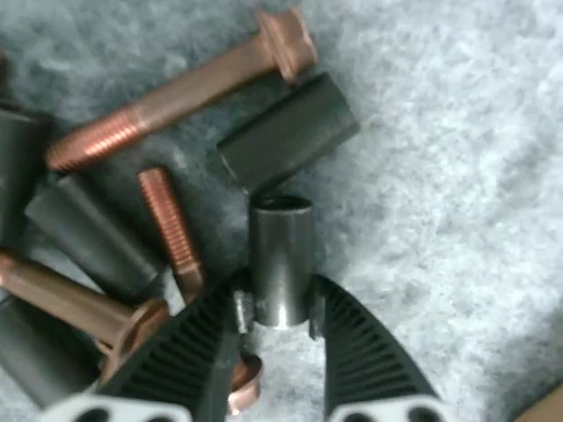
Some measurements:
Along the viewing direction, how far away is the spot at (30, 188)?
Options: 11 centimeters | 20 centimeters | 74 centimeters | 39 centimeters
11 centimeters
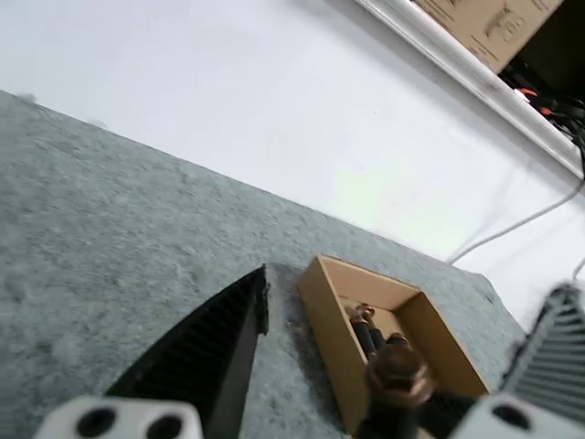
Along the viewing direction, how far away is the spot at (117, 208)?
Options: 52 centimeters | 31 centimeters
31 centimeters
